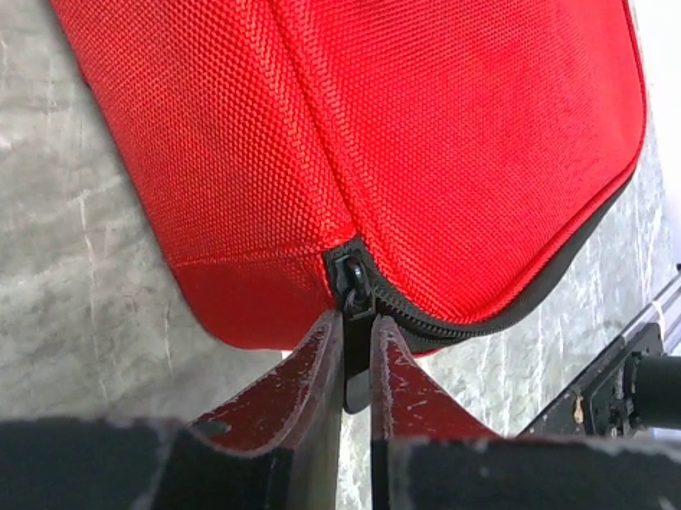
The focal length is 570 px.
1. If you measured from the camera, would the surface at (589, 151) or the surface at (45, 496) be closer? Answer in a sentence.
In the comparison between the surface at (589, 151) and the surface at (45, 496), the closer to the camera is the surface at (45, 496).
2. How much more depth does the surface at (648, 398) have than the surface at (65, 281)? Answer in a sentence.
The surface at (648, 398) is more remote from the camera than the surface at (65, 281) by 280mm.
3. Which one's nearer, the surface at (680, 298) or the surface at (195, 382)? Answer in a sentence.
Of the surface at (680, 298) and the surface at (195, 382), the one in front from the camera's view is the surface at (195, 382).
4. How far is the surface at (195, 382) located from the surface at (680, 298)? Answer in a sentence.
The surface at (195, 382) and the surface at (680, 298) are 642mm apart.
